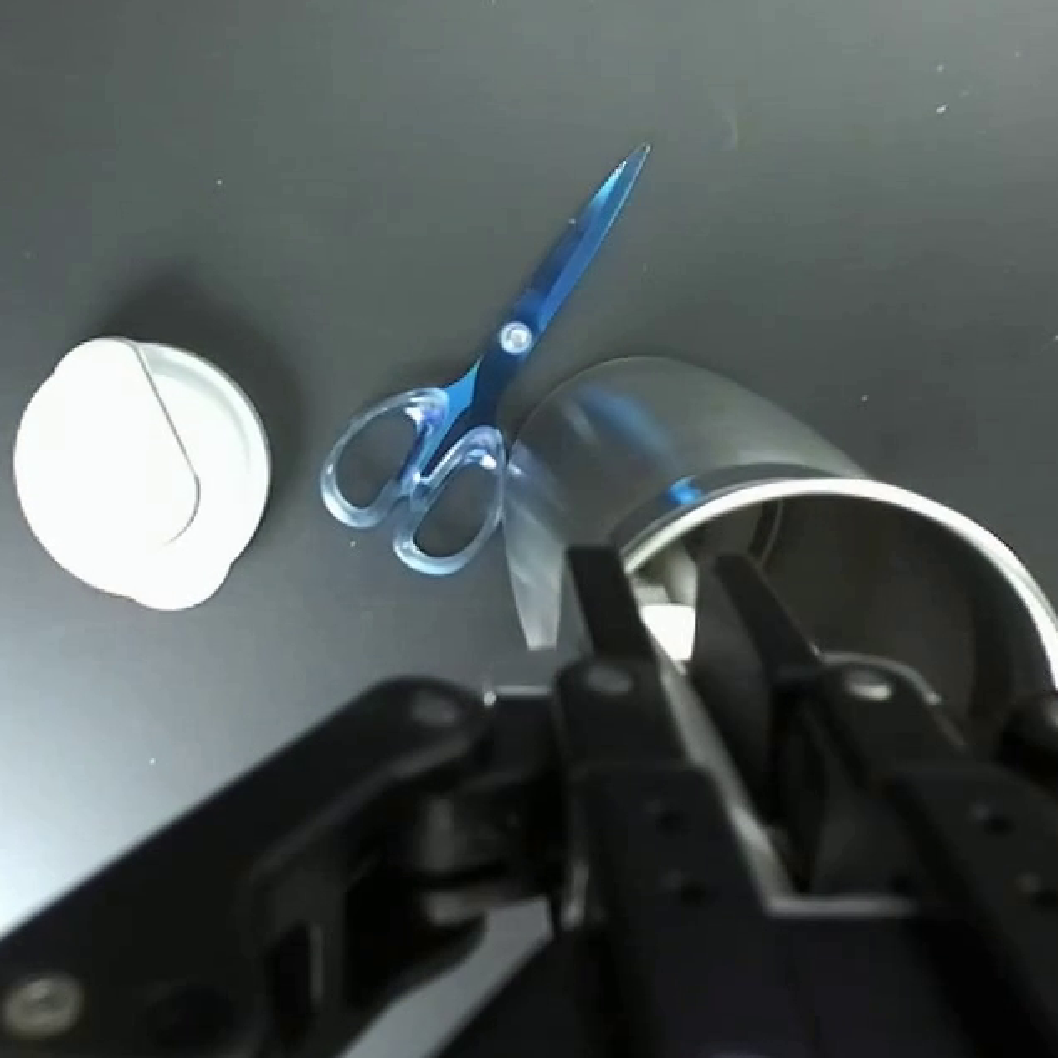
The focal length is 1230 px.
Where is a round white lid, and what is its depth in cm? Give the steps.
Pixel: (144, 474)
Endpoints: (24, 410), (256, 527)
Apparent size = √((256 − 24)² + (527 − 410)²) = 260 px
True size ≈ 8.8 cm
Distance from the camera = focal length × true size ÷ apparent size = 1230 × 8.8 ÷ 260 = 41.6 cm
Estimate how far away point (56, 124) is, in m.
0.415
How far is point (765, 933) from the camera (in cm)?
8.4
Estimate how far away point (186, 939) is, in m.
0.089
